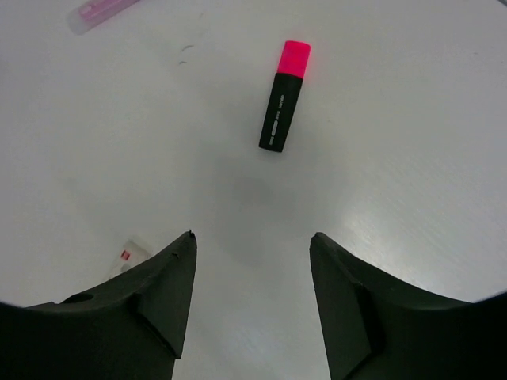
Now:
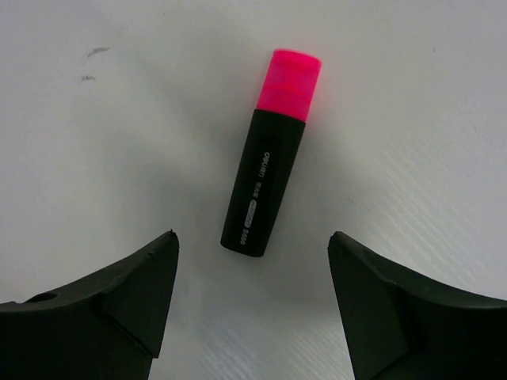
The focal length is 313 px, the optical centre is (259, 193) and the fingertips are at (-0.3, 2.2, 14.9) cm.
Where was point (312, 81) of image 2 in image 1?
[306, 56]
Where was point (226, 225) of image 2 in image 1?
[262, 135]
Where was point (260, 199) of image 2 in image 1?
[279, 120]
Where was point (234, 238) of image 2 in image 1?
[265, 142]
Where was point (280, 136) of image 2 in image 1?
[288, 87]
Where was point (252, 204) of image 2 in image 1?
[275, 123]
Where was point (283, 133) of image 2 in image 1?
[290, 85]
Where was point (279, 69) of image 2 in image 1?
[288, 51]
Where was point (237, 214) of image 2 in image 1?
[267, 129]
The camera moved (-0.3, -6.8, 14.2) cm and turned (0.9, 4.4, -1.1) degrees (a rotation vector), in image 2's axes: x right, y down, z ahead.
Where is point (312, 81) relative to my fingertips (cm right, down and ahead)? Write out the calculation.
Same point in image 1: (306, 56)
Lens distortion: small
Corrected for the turn = (306, 56) rotated by (-0.9, -4.4, 1.1) degrees = (284, 64)
Parallax in x = 284 − 312 = -28 px
Pixels from centre = 284 − 259 = 25 px
Depth = (focal length × move right − pixels from centre × move ahead) / parallax = (313 × (-0.3) − 25 × 14.2) / (-28) = (-93.9 − 355) / (-28) = -448.9 / (-28) = 16.0 cm
Right of the camera = (x − centre x) × depth / focal length = (312 − 259) × 16.0 / 313 = 2.7 cm
Down from the camera = (y − centre y) × depth / focal length = (81 − 193) × 16.0 / 313 = -5.7 cm
From the fingertips = (right, down, depth) − fingertips = (2.7, -5.7, 16.0) − (-0.3, 2.2, 14.9) = (3.0, -7.9, 1.1) cm
Between the fingers? no
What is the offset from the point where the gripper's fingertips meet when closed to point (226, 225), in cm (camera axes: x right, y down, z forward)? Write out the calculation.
Same point in image 1: (262, 135)
Lens distortion: small
Corrected for the turn = (262, 135) rotated by (-0.9, -4.4, 1.1) degrees = (239, 140)
Parallax in y = 140 − 225 = -85 px
Pixels from centre = 140 − 193 = -53 px
Depth = (focal length × move down − pixels from centre × move ahead) / parallax = (313 × (-6.8) − (-53) × 14.2) / (-85) = (-2128.4 − (-752.6)) / (-85) = -1375.8 / (-85) = 16.2 cm
Right of the camera = (x − centre x) × depth / focal length = (226 − 259) × 16.2 / 313 = -1.7 cm
Down from the camera = (y − centre y) × depth / focal length = (225 − 193) × 16.2 / 313 = 1.7 cm
From the fingertips = (right, down, depth) − fingertips = (-1.7, 1.7, 16.2) − (-0.3, 2.2, 14.9) = (-1.4, -0.5, 1.3) cm
Between the fingers? maybe
